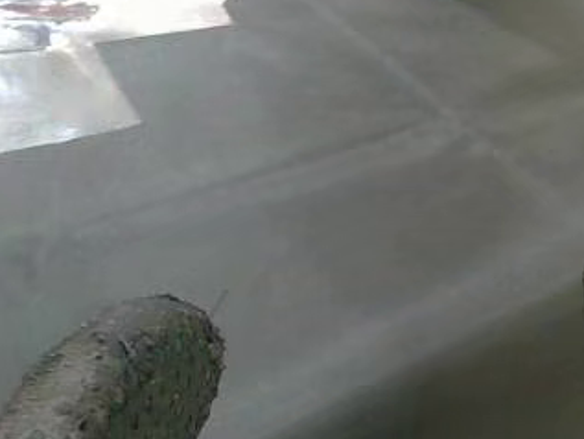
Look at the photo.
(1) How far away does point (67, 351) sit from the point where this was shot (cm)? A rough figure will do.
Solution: about 8 centimeters
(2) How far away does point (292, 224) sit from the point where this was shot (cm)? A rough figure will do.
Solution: about 18 centimeters
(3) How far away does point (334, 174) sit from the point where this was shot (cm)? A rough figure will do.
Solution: about 19 centimeters
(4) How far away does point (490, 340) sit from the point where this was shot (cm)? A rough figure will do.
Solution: about 16 centimeters
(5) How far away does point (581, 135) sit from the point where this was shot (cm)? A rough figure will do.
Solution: about 22 centimeters
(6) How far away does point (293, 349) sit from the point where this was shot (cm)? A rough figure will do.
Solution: about 15 centimeters
